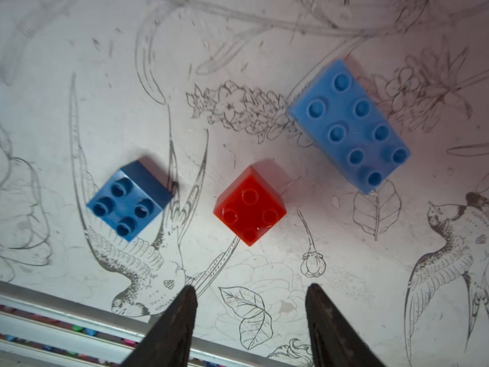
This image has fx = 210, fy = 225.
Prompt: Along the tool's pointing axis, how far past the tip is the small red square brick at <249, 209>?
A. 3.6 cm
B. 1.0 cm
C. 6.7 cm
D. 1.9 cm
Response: A

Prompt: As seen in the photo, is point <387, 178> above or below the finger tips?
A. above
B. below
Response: A

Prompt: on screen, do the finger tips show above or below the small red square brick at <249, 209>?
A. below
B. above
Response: A

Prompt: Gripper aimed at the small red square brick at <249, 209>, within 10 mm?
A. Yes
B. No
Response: B

